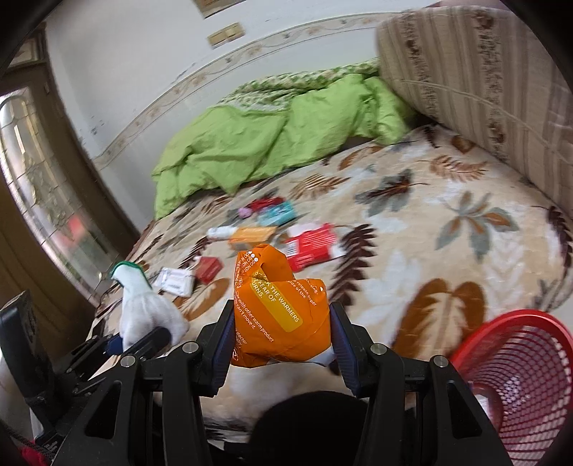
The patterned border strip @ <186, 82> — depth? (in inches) 30.9 inches
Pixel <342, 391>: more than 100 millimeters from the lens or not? Yes
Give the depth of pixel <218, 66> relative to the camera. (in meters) 0.749 meters
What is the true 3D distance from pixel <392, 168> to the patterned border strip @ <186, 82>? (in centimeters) 102.3 centimeters
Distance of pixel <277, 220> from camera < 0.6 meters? Yes
